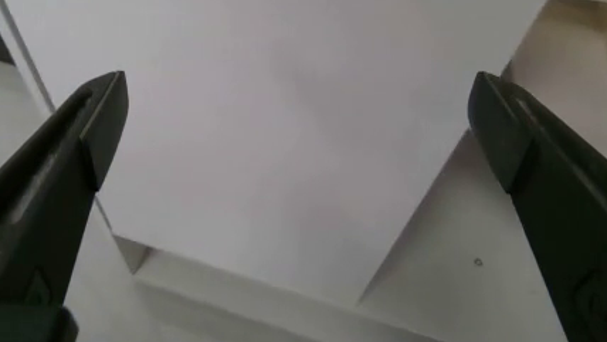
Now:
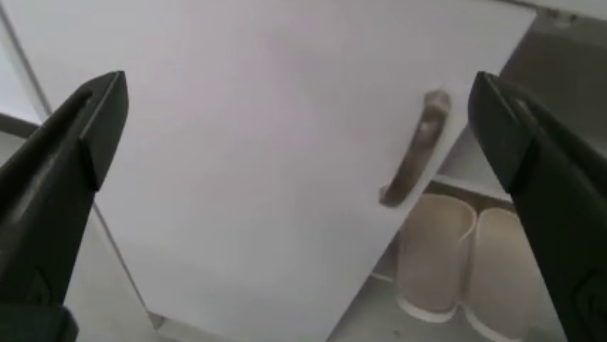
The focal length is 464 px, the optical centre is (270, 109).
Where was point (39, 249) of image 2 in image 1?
on the gripper
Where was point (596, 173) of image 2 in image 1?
on the gripper
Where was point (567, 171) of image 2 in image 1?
on the gripper
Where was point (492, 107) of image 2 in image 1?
on the gripper
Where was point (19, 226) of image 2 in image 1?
on the gripper
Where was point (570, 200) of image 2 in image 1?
on the gripper
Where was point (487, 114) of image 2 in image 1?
on the gripper
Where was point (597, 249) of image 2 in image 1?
on the gripper
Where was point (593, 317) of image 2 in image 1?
on the gripper
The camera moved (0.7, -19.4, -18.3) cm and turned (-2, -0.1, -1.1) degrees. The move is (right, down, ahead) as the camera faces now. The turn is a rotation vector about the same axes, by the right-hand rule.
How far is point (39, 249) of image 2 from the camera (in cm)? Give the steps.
In image 1: it moves with the camera, so can't triangulate
Depth by eye: about 7.6 cm
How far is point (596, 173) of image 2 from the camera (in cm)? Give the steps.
In image 1: it moves with the camera, so can't triangulate
Depth by eye: about 8.5 cm
